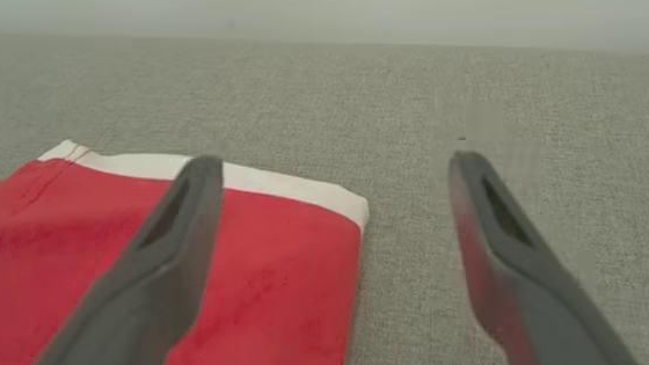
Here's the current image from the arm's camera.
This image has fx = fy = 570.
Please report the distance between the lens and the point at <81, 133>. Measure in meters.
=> Roughly 0.330 meters from the viewpoint.
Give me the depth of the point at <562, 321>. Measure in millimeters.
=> 75 millimeters.
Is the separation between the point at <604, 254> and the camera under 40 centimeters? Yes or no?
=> yes
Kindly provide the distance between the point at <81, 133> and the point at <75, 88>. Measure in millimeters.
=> Roughly 59 millimeters.
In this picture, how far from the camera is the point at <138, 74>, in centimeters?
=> About 37.9 centimeters from the camera.
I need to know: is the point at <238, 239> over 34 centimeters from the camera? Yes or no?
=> no
